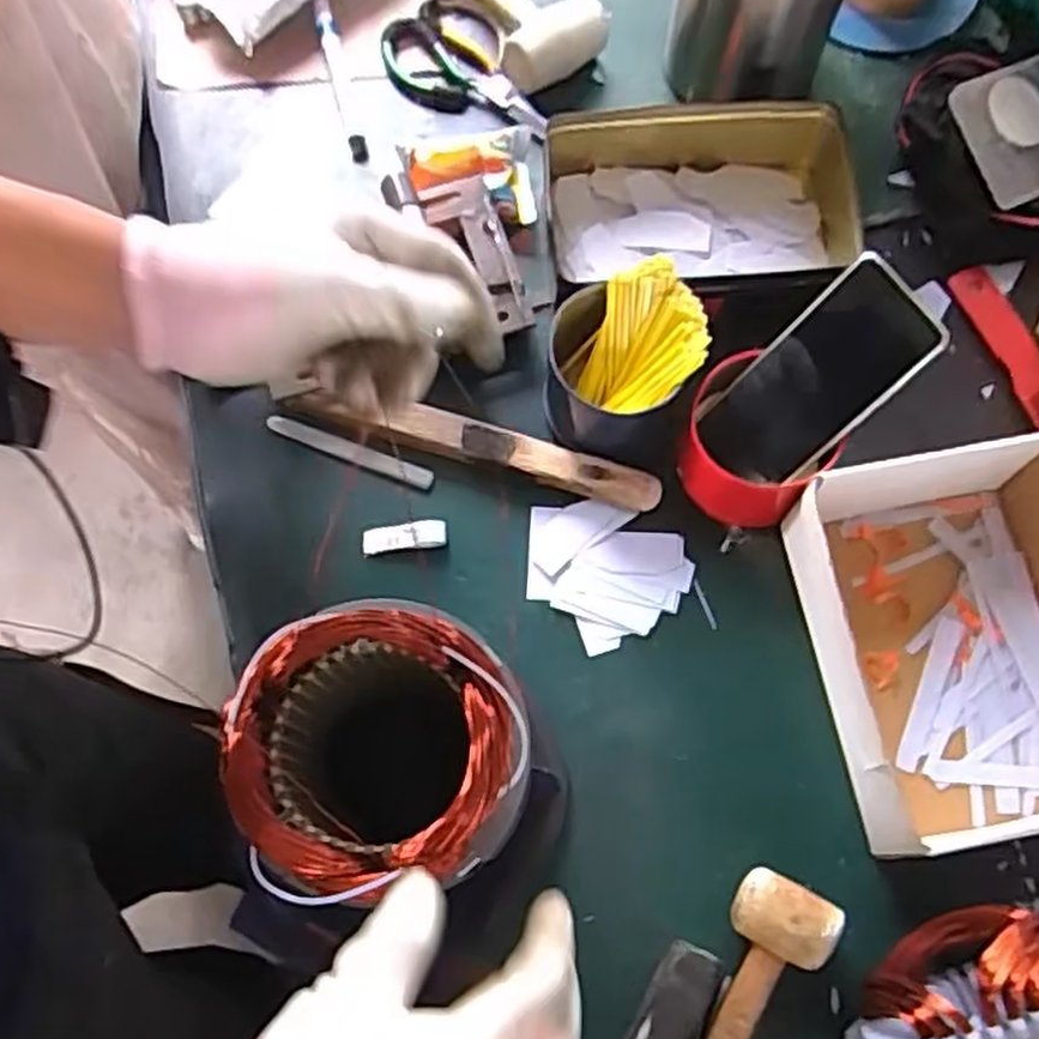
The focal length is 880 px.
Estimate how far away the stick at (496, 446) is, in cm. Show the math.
Edges: (287, 398), (661, 496)
Real size ≈ 28.0 cm
Size in the image = √((661 - 287)² + (496 - 398)²) = 387 px
Depth = focal length · real size / size in the image = 880 · 28.0 / 387 = 63.7 cm
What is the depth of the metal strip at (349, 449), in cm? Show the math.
Edges: (266, 420), (432, 484)
Real size ≈ 13.1 cm
Size in the image = √((432 - 266)² + (484 - 420)²) = 178 px
Depth = focal length · real size / size in the image = 880 · 13.1 / 178 = 64.8 cm
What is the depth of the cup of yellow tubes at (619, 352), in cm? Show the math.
Edges: (656, 257), (656, 473)
Real size ≈ 14.9 cm
Size in the image = 473 - 257 = 216 px
Depth = focal length · real size / size in the image = 880 · 14.9 / 216 = 60.7 cm
